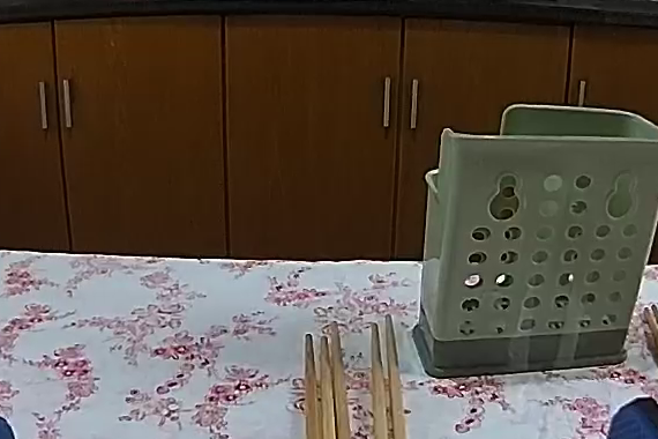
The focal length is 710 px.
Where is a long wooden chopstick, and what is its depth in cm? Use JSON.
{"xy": [337, 371], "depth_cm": 39.3}
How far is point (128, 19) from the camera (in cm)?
145.6
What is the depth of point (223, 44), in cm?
148.0
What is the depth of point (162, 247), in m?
1.642
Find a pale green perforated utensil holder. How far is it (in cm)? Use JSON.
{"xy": [543, 214], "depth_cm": 36.4}
